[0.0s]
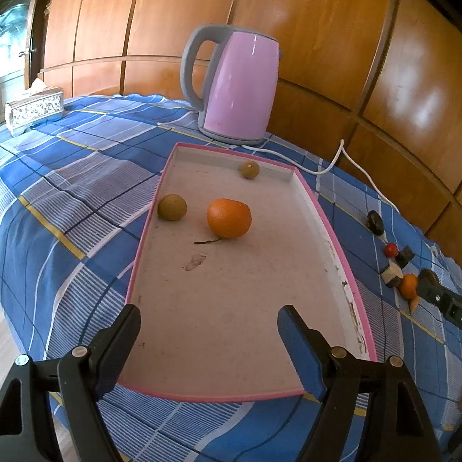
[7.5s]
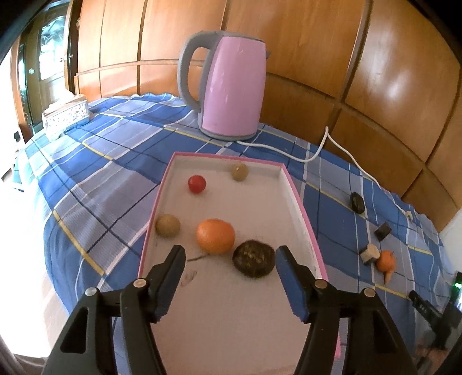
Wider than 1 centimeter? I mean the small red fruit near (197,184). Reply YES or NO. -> YES.
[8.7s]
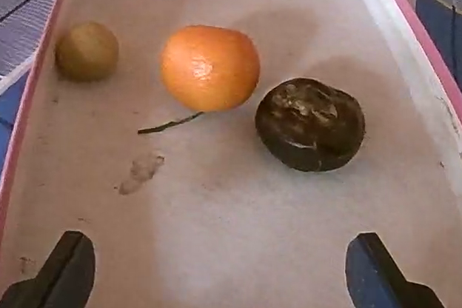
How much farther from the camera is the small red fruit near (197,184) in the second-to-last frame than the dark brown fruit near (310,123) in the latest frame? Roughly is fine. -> 7 centimeters.
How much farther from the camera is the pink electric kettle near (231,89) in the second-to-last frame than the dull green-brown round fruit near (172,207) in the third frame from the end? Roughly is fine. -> 10 centimeters.
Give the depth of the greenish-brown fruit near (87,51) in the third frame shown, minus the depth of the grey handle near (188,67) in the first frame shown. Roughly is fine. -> -10 centimeters.
